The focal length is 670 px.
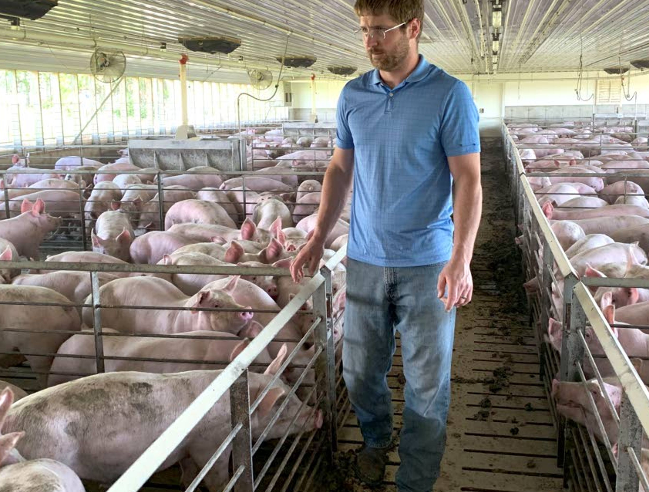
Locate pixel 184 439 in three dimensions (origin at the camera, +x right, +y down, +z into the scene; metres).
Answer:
(-0.49, 0.68, 2.40)

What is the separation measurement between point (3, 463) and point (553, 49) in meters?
18.4

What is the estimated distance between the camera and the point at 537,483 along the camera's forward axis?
3176 mm

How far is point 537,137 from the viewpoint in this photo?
15.0 m

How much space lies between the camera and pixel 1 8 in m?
6.10

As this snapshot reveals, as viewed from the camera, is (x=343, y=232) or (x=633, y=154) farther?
(x=633, y=154)

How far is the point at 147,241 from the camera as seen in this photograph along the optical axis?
21.3ft

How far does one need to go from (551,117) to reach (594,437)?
27.6 meters

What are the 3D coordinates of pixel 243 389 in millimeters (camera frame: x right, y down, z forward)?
(-252, 449, 2139)

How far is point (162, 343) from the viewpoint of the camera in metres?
3.64

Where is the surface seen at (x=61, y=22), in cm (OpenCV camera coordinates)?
(-408, -348, 1053)

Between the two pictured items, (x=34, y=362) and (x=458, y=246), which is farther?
(x=34, y=362)

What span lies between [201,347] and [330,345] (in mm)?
769

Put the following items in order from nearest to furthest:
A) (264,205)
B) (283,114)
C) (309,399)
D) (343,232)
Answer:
(309,399)
(343,232)
(264,205)
(283,114)

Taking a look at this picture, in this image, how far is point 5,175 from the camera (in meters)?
8.93

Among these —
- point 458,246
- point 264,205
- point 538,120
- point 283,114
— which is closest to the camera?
point 458,246

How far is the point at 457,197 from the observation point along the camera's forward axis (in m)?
2.47

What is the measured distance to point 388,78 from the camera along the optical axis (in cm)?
263

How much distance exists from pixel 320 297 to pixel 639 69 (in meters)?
25.2

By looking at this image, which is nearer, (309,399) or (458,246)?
(458,246)

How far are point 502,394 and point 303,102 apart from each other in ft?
107

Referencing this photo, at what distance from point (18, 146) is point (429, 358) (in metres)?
17.4

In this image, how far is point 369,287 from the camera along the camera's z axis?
9.07ft
